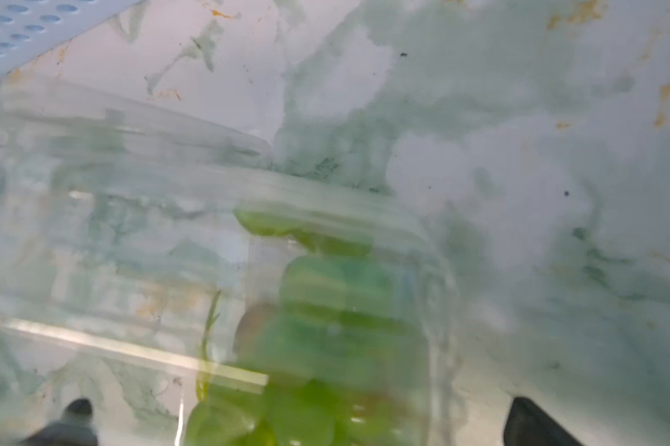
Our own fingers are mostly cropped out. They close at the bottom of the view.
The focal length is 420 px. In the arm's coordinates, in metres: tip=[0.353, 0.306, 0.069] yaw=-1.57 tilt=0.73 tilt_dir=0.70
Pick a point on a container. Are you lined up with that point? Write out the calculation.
Container: at (154, 369)
Spot straight below the gripper: (373, 353)
Offset right in the image ≈ -0.106 m
Offset up in the image ≈ -0.024 m
Image right, in the arm's axes = (cos(yaw), sin(yaw)) = (cos(-1.57), sin(-1.57)) = (0.001, -1.000)
Image up, in the arm's axes = (-sin(yaw), cos(yaw)) = (1.000, 0.001)
Move = offset right × image right + offset up × image up = -0.106 × (0.001, -1.000) + (-0.024) × (1.000, 0.001) = (-0.024, 0.106) m
Target = tip + move = (0.353, 0.306) + (-0.024, 0.106) = (0.329, 0.412) m
Length of the move = √((-0.024)² + 0.106²) = 0.109 m
Lined up (within 0.02 m)? 0.109 ≥ 0.02, so no
